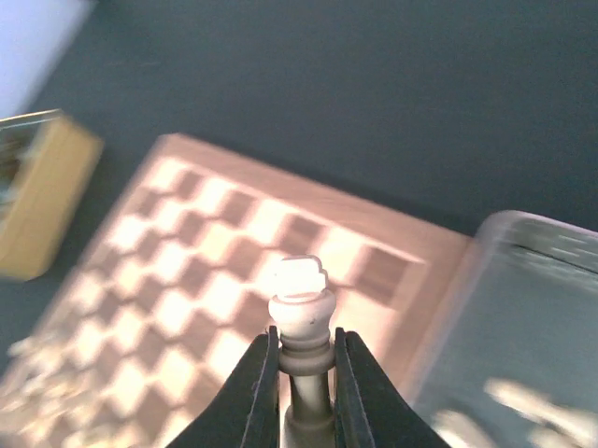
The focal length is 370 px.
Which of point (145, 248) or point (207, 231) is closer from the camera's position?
point (207, 231)

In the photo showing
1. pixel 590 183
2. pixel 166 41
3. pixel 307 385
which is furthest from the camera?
pixel 166 41

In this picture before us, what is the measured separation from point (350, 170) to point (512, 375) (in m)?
0.16

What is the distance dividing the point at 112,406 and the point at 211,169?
190 mm

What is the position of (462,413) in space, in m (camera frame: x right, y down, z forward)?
(0.086, 0.096, 0.186)

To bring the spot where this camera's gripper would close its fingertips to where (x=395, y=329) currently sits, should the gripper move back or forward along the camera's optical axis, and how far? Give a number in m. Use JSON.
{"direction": "forward", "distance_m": 0.099}

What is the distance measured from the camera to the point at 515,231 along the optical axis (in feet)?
0.64

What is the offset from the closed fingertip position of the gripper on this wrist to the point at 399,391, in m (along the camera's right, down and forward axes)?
(0.049, 0.050, 0.086)

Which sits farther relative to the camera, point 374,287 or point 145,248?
point 145,248

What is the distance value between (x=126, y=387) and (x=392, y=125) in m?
0.27

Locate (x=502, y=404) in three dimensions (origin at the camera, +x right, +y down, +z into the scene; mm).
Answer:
(103, 90, 180)

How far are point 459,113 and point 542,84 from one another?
53 millimetres

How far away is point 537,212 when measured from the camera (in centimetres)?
21.0

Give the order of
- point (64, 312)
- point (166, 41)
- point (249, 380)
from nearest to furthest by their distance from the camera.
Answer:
point (249, 380) < point (64, 312) < point (166, 41)

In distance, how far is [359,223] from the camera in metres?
0.23

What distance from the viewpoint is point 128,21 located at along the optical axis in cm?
55.2

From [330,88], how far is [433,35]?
91 mm

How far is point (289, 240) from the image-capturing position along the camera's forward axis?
245mm

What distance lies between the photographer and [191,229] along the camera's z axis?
0.944 feet

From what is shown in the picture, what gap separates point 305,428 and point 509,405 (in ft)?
0.46

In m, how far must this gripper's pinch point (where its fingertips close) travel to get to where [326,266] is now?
0.13

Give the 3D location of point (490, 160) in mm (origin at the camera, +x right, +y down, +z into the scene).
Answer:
(125, -42, 234)

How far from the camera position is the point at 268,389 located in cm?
6.4

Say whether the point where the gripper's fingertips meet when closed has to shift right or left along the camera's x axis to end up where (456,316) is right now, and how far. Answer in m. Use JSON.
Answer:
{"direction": "right", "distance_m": 0.083}

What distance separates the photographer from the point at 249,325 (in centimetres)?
23.2

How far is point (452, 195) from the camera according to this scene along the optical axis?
0.23 m

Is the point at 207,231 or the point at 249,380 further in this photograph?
the point at 207,231
